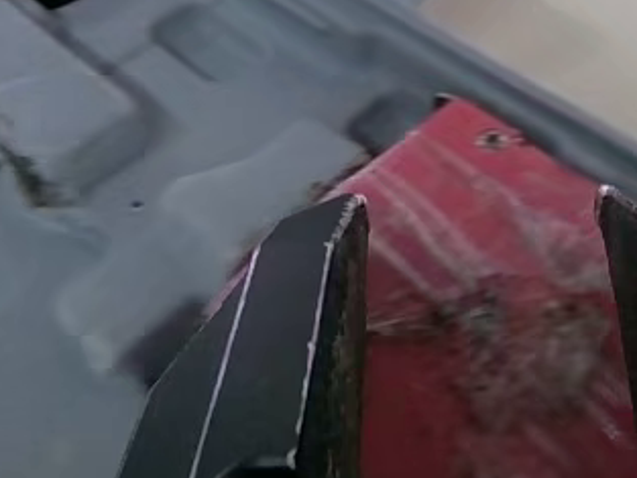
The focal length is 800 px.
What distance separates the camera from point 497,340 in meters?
0.100

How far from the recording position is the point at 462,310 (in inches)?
4.07

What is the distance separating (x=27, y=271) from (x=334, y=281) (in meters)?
0.082

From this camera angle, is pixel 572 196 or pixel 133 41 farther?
pixel 133 41

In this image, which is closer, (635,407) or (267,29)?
(635,407)

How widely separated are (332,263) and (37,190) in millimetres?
79

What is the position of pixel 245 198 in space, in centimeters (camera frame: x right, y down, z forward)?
(-1.1, -0.7, 12.7)

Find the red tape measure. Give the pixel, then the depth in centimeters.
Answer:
[495, 359], 9.9 centimeters

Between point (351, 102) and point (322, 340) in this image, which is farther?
point (351, 102)

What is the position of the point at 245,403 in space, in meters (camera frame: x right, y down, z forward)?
(-0.006, 0.013, 0.064)

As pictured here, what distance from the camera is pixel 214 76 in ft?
0.516

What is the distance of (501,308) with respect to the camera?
0.103 meters

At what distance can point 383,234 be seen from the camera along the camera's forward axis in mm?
112

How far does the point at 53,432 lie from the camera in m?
0.123

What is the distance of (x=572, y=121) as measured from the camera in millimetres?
125

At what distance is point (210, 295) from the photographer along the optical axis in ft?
0.387

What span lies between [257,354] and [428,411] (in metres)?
0.036
